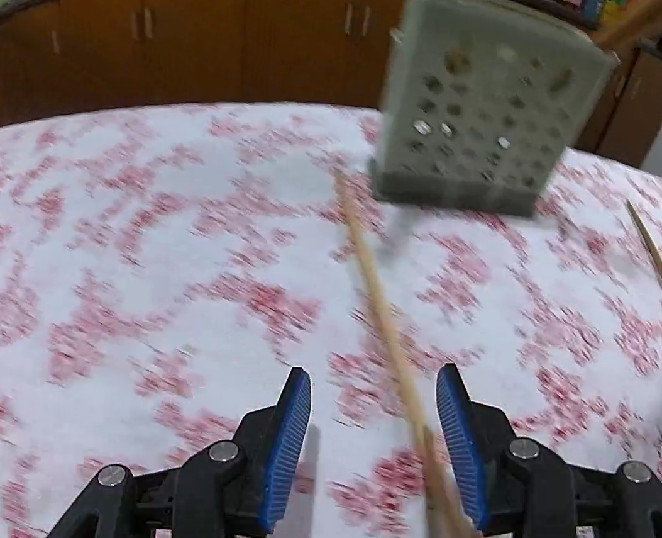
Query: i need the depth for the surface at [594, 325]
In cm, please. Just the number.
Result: 19.7
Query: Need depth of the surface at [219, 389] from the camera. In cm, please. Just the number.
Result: 15.7
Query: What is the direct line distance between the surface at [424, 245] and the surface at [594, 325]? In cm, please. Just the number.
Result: 12.0
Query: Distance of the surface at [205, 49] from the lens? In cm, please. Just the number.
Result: 114.1
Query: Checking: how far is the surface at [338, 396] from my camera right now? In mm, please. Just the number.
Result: 160
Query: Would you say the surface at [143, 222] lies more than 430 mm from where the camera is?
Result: No.
